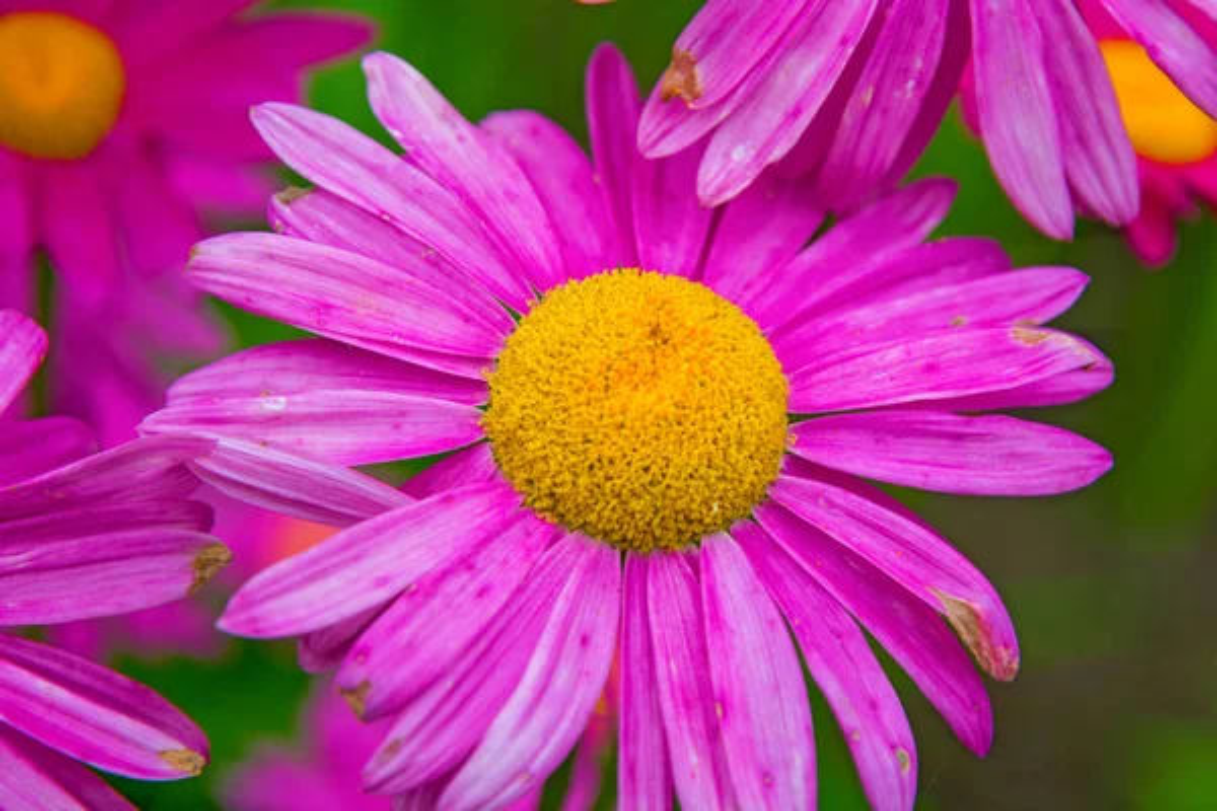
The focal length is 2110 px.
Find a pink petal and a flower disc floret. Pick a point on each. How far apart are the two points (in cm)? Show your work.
Pink petal: at (331, 422), depth ≈ 13.8 cm
Flower disc floret: at (639, 408), depth ≈ 14.1 cm
Offset across the image ≈ 2.0 cm
Depth offset = 14.1 - 13.8 = 0.3 cm
Straight-line distance = √(offset across the image² + depth offset²) = √(2.0² + 0.3²) = 2.0 cm
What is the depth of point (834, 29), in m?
0.146
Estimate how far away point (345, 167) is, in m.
0.145
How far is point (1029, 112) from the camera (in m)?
0.147
